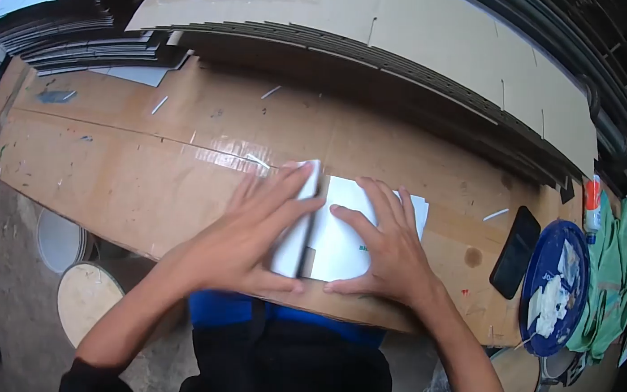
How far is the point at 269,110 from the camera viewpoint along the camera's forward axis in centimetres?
40.0

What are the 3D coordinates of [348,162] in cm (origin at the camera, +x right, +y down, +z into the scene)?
(5.2, -4.8, 40.0)

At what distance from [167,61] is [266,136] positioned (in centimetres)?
25.1

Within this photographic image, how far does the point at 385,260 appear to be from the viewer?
12.52 inches

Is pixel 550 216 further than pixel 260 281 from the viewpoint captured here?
Yes

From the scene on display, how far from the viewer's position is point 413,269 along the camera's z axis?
0.314m

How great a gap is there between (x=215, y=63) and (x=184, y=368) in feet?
4.256

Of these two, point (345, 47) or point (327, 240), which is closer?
point (345, 47)

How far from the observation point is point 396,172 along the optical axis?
406 mm

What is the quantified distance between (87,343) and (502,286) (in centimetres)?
65.2

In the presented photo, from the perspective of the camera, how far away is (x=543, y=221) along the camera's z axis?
0.426 m

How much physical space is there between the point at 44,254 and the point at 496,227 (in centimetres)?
149.5

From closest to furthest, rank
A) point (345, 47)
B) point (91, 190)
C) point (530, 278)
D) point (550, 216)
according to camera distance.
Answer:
point (345, 47) < point (91, 190) < point (530, 278) < point (550, 216)

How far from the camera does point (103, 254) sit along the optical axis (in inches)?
34.68

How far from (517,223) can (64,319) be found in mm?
1327

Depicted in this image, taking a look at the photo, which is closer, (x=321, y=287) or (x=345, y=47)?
(x=345, y=47)

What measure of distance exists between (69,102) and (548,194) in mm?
1048

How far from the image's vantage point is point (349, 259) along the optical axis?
1.194 feet

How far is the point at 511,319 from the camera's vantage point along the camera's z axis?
0.390m

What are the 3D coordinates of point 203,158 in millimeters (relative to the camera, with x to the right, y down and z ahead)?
(-158, -55, 373)

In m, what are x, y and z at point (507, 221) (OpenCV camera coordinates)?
(0.361, 0.039, 0.416)

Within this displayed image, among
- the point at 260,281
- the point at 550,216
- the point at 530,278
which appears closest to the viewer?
the point at 260,281

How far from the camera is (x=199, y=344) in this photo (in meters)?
0.462
